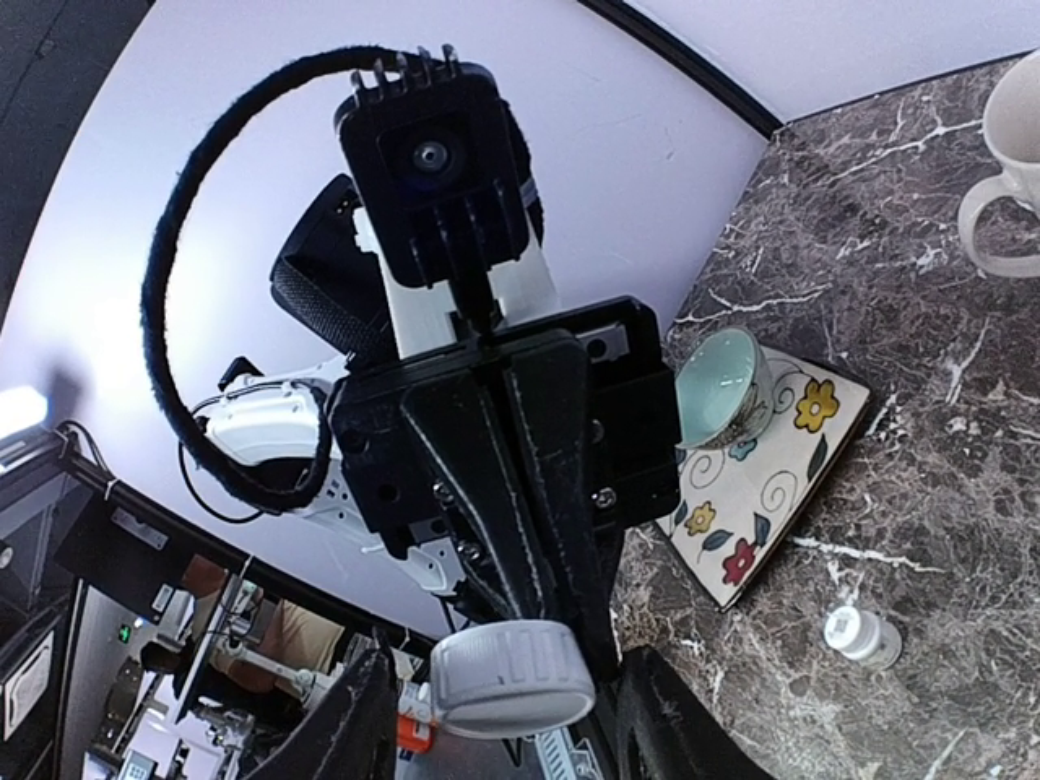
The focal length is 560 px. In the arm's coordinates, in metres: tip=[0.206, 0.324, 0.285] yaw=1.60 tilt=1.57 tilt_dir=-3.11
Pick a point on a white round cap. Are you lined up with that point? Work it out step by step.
White round cap: pixel (511, 678)
Spot straight below the gripper: (506, 673)
Offset right in the image: about 0.011 m
Offset up in the image: about -0.010 m
Image right, in the arm's axes = (cos(yaw), sin(yaw)) = (cos(1.60), sin(1.60)) = (-0.029, 1.000)
Image up, in the arm's axes = (-sin(yaw), cos(yaw)) = (-1.000, -0.029)
Move = offset right * image right + offset up * image up = 0.011 * (-0.029, 1.000) + (-0.010) * (-1.000, -0.029) = (0.010, 0.011) m
New position = tip + move = (0.206, 0.324) + (0.010, 0.011) = (0.216, 0.335) m
Distance to move = sqrt(0.010^2 + 0.011^2) = 0.015 m
Lined up (within 0.02 m)? 0.015 < 0.02, so yes
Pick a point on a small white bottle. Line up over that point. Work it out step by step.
Small white bottle: pixel (865, 637)
Spot straight below the gripper: (506, 673)
Offset right in the image: about -0.009 m, ignoring height (the point only appears right of the landing spot because of the viewpoint)
Offset up in the image: about 0.095 m
Image right, in the arm's axes = (cos(yaw), sin(yaw)) = (cos(1.60), sin(1.60)) = (-0.029, 1.000)
Image up, in the arm's axes = (-sin(yaw), cos(yaw)) = (-1.000, -0.029)
Move = offset right * image right + offset up * image up = -0.009 * (-0.029, 1.000) + 0.095 * (-1.000, -0.029) = (-0.095, -0.012) m
New position = tip + move = (0.206, 0.324) + (-0.095, -0.012) = (0.111, 0.312) m
Distance to move = sqrt((-0.095)^2 + (-0.012)^2) = 0.096 m
Lined up before moving (within 0.02 m)? 0.096 >= 0.02, so no
